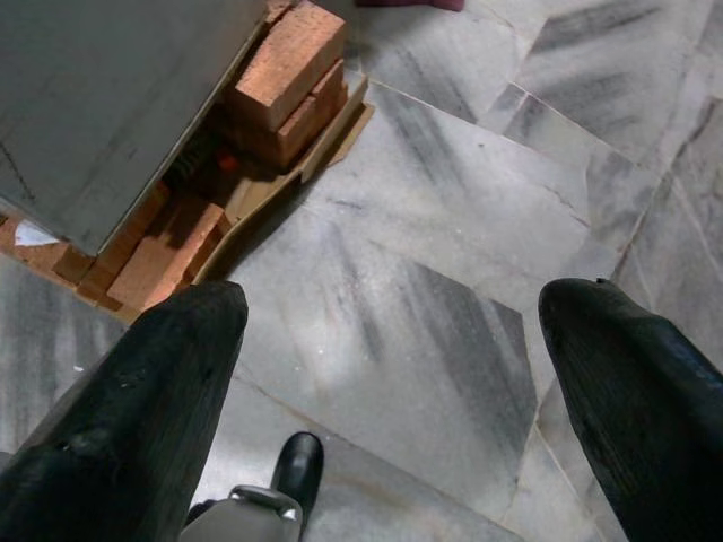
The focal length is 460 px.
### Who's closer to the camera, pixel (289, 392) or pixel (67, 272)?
pixel (67, 272)

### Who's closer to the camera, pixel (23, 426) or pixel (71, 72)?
pixel (71, 72)

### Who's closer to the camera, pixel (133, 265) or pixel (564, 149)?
pixel (133, 265)

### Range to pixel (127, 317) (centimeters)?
69.9 centimetres

